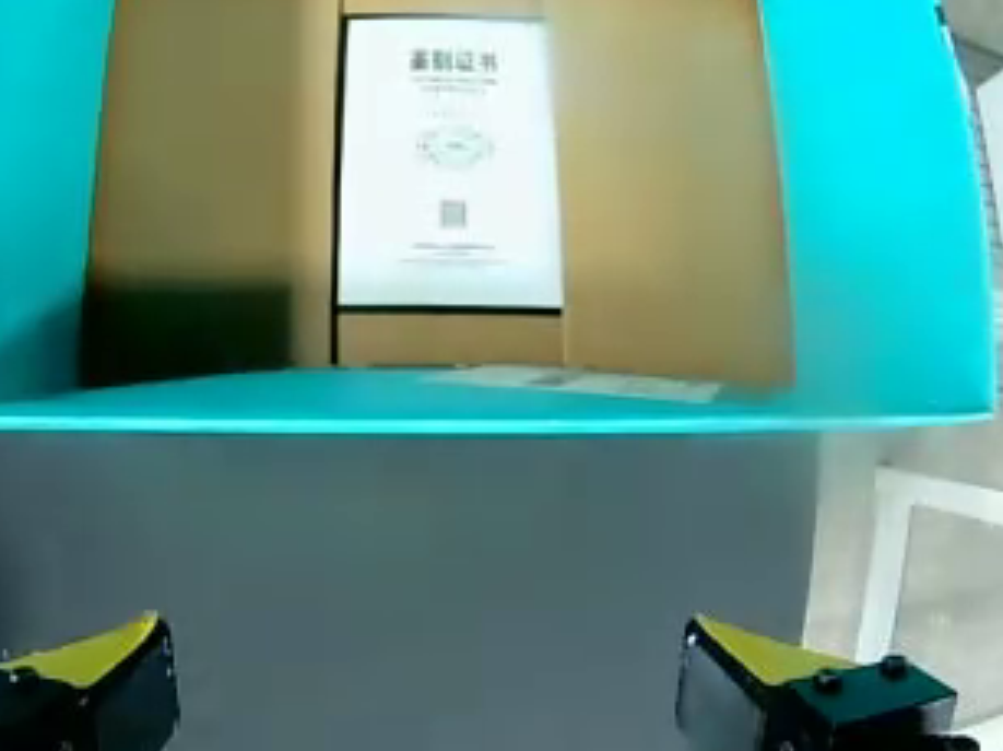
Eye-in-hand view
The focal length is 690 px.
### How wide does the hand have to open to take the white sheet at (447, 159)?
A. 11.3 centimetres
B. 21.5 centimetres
A

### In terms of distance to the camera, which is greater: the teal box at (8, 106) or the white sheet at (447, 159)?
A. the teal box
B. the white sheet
B

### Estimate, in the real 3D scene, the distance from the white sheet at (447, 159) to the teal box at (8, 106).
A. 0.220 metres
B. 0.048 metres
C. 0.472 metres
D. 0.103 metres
A

